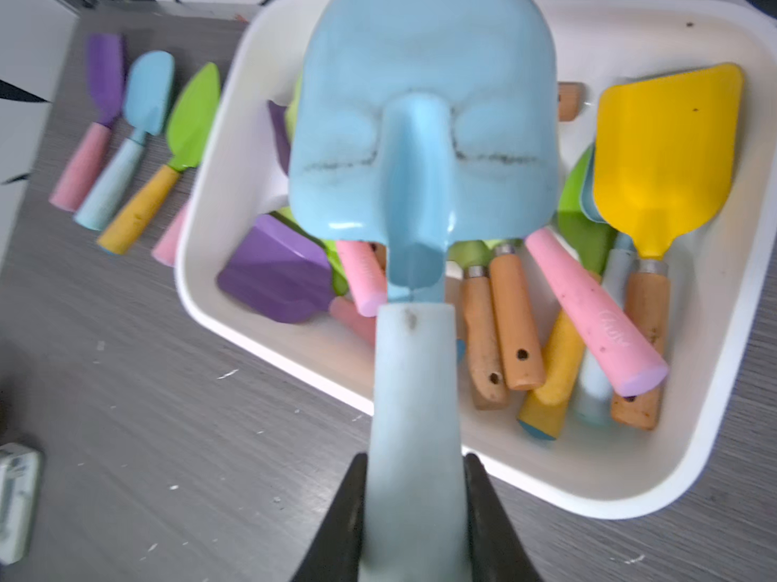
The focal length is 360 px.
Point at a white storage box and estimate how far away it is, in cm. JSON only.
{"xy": [605, 472], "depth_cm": 18.5}
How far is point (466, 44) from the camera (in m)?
0.09
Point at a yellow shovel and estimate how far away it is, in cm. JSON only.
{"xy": [666, 120], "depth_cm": 19.9}
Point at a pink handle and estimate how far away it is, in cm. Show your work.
Location: (83, 168)
Endpoints: (61, 208), (106, 127)
Size in the image = sqrt((106 - 61)^2 + (208 - 127)^2) = 93 px
Actual size: about 10.3 cm
Distance = focal length * actual size / size in the image = 360 * 10.3 / 93 = 39.9 cm
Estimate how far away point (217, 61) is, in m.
0.41
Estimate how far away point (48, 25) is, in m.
0.50
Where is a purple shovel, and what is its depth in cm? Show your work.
Location: (104, 49)
Endpoints: (71, 211), (113, 34)
Size in the image = sqrt((113 - 71)^2 + (211 - 34)^2) = 182 px
Actual size: about 20.4 cm
Distance = focal length * actual size / size in the image = 360 * 20.4 / 182 = 40.4 cm
